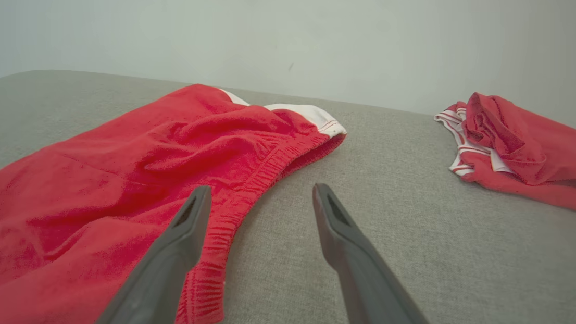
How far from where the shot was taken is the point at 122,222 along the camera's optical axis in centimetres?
15.6

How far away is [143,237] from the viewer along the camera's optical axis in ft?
0.478

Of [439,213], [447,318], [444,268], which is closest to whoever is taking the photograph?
[447,318]

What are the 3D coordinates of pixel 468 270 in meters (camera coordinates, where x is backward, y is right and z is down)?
(-0.168, 0.120, 0.072)

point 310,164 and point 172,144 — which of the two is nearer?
point 172,144

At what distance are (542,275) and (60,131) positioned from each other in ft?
1.431

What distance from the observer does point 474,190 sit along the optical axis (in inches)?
9.19

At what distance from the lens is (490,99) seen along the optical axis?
12.30 inches

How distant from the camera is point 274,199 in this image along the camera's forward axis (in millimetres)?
206

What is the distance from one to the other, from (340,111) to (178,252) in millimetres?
327

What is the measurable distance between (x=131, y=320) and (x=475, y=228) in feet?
0.758

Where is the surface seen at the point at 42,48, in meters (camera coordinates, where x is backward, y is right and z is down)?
(-0.654, -0.662, -0.309)

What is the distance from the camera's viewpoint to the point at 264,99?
0.389 metres

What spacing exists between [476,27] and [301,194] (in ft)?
1.526

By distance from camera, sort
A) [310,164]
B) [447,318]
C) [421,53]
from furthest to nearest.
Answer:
[421,53]
[310,164]
[447,318]

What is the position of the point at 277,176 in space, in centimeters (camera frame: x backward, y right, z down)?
(-21.0, -0.8, 1.2)

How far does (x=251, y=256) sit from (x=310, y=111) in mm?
154

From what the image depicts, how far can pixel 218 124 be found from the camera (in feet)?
0.752

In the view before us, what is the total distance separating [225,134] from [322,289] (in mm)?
151

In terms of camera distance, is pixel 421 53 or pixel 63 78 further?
pixel 421 53

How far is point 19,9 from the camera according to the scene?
0.606 metres

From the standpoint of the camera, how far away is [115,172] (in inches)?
7.19

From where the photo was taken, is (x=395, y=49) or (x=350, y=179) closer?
(x=350, y=179)
